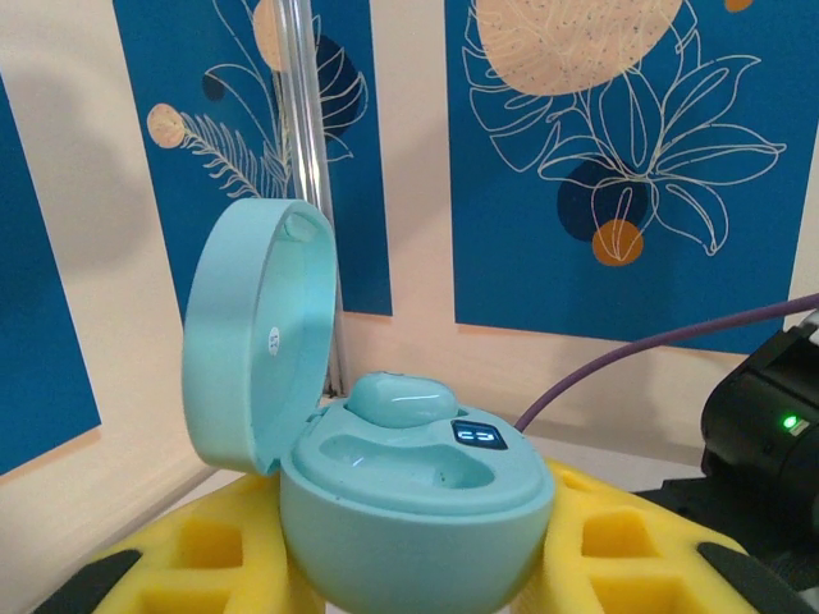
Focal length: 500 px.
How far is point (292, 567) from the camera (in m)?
0.064
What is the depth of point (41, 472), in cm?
49.7
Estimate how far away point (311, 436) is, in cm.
7.3
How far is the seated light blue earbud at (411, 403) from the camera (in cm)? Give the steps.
True span ~ 1.9 cm
Opposite edges: (351, 395), (457, 410)
Apparent span = sqrt((457 - 351)**2 + (410 - 395)**2) = 107 px
Depth = focal length * true span / apparent span = 500 * 1.9 / 107 = 8.9 cm
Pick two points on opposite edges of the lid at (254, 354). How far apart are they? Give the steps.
True span ~ 3.5 cm
Opposite edges: (238, 469), (277, 199)
Apparent span = sqrt((277 - 238)**2 + (469 - 199)**2) = 273 px
